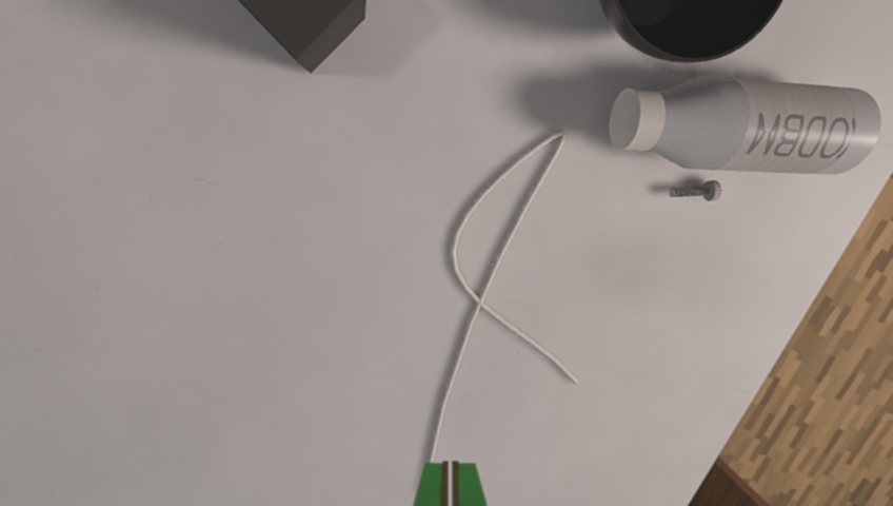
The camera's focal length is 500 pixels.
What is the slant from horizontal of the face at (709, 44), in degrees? 72
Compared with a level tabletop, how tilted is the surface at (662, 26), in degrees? 48
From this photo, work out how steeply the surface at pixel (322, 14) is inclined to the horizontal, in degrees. 0
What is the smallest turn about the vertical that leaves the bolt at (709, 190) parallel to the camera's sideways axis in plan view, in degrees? 2
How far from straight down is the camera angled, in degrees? 18
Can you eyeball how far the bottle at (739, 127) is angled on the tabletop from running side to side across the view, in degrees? 3
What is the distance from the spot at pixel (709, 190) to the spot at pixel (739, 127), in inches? 2
